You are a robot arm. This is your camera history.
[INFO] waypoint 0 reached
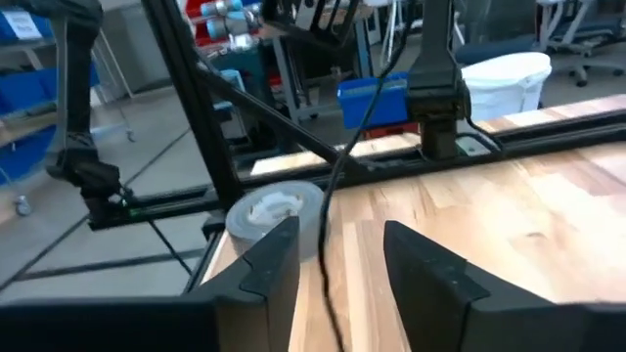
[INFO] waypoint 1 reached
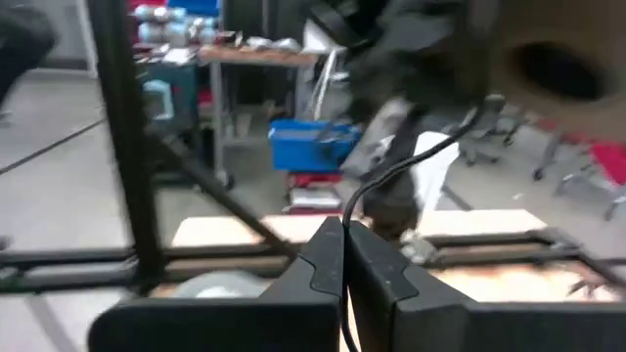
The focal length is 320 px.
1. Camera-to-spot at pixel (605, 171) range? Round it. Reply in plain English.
253 cm or so.
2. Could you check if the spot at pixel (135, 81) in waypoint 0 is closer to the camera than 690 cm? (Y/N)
Y
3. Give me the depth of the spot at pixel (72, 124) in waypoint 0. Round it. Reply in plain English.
Approximately 52 cm.
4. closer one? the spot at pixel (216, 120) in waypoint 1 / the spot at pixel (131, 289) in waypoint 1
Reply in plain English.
Pretty sure it's the spot at pixel (131, 289) in waypoint 1.
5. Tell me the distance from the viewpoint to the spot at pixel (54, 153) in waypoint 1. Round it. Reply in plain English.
It's roughly 279 cm from the lens.
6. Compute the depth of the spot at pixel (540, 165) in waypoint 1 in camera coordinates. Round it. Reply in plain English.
Roughly 307 cm.
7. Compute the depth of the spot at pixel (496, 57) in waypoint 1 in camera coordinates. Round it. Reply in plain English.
13 cm.
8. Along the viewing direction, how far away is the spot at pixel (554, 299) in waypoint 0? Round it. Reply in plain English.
Maybe 28 cm.
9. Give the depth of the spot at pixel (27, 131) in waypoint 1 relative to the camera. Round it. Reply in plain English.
Depth: 317 cm.
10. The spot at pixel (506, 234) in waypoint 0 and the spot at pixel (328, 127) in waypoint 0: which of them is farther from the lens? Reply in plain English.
Farther: the spot at pixel (328, 127) in waypoint 0
